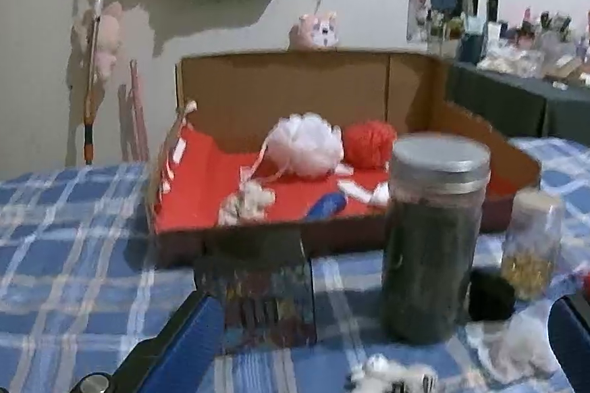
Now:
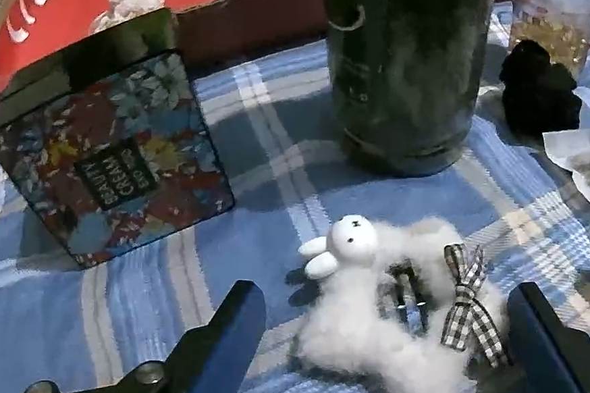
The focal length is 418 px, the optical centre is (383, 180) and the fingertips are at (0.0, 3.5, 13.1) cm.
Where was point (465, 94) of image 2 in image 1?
[454, 305]
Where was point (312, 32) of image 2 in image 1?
[373, 244]
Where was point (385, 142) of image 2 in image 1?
[406, 323]
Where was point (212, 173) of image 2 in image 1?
[309, 324]
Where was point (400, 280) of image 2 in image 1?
[395, 389]
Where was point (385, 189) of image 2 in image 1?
[401, 348]
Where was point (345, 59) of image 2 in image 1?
[391, 278]
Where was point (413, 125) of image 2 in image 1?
[422, 316]
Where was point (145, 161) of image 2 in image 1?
[277, 309]
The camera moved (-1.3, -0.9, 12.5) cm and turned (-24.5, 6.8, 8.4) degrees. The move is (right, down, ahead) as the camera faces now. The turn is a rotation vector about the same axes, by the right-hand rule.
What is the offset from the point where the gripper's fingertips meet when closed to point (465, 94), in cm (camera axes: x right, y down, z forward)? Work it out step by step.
Match in image 1: (454, 305)
Lens distortion: small
Corrected for the turn = (454, 305) rotated by (24.5, -6.8, -8.4) degrees = (406, 115)
Shift in x = 406 - 465 = -59 px
Pixels from centre = 406 - 383 = 23 px
Depth = (focal length * move right - pixels from centre * move ahead) / shift = (418 * (-1.3) - 23 * 12.5) / (-59) = (-543.4 - 287.5) / (-59) = -830.9 / (-59) = 14.1 cm
Right of the camera = (x - centre x) * depth / focal length = (465 - 383) * 14.1 / 418 = 2.8 cm
Down from the camera = (y - centre y) * depth / focal length = (94 - 180) * 14.1 / 418 = -2.9 cm
From the fingertips = (right, down, depth) - fingertips = (2.8, -2.9, 14.1) - (0.0, 3.5, 13.1) = (2.8, -6.4, 1.0) cm
Is that point where the fingertips would close? no
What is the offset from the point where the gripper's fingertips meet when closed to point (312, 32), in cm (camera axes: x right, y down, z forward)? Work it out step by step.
Match in image 1: (373, 244)
Lens distortion: too large to triangulate
Depth by eye: about 22.4 cm
Right of the camera: about -4.0 cm
Down from the camera: about -8.4 cm
From the fingertips = (right, down, depth) - fingertips = (-4.0, -8.4, 22.4) - (0.0, 3.5, 13.1) = (-4.0, -11.9, 9.3) cm
Is that point where the fingertips would close? no
